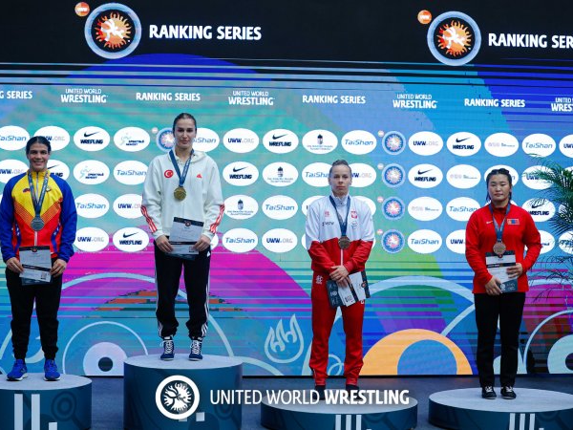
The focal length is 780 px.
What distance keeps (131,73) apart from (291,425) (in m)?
3.23

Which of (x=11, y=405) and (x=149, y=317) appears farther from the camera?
(x=149, y=317)

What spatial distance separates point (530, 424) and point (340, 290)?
1288mm

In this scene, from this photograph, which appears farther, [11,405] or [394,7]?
[394,7]

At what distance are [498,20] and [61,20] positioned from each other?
3528 millimetres

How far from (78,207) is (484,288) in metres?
3.20

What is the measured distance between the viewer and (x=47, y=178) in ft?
15.0

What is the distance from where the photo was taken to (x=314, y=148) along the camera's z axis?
20.6 ft

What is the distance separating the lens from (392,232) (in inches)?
249

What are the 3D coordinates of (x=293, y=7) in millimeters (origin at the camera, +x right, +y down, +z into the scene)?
(58, -1673, 6297)

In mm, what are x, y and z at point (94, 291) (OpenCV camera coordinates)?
(-1517, 606, 6155)

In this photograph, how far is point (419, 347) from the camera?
20.7 ft

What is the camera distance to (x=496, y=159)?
6.41 metres

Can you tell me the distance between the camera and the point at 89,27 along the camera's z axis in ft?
20.2

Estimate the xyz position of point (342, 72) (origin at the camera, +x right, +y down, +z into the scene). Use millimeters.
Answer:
(451, -1152, 6311)

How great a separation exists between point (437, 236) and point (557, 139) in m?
1.29

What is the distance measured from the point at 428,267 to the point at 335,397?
2055 mm

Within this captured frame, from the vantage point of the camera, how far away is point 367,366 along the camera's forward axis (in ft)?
20.6

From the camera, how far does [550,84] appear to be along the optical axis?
650 centimetres

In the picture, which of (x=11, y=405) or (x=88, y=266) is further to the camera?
(x=88, y=266)

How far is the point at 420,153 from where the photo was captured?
20.8 feet
